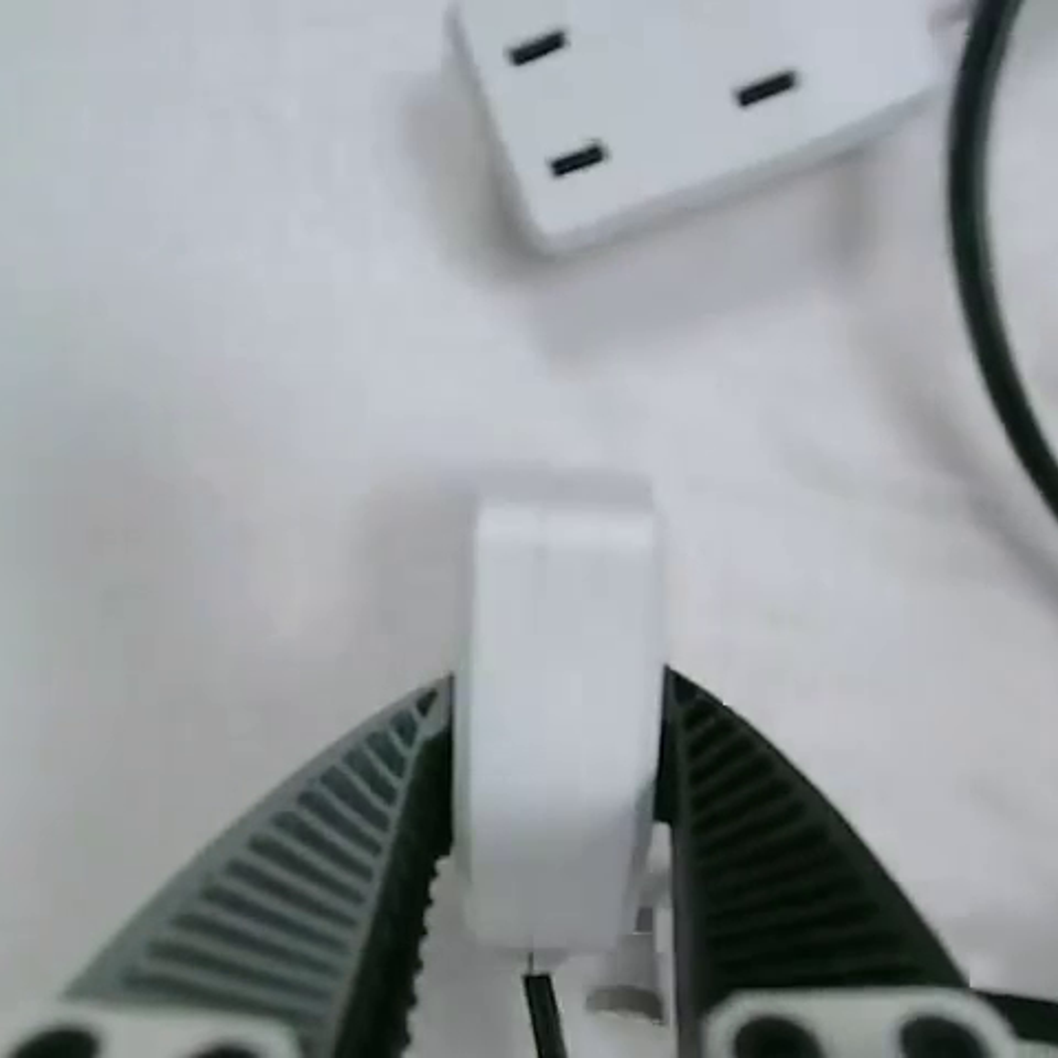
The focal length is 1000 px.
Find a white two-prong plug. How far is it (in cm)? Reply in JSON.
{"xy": [552, 706], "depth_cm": 10.8}
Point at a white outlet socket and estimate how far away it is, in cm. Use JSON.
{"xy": [691, 100], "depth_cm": 10.6}
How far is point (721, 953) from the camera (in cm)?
8.5
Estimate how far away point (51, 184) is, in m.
0.13
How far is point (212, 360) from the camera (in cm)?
12.9
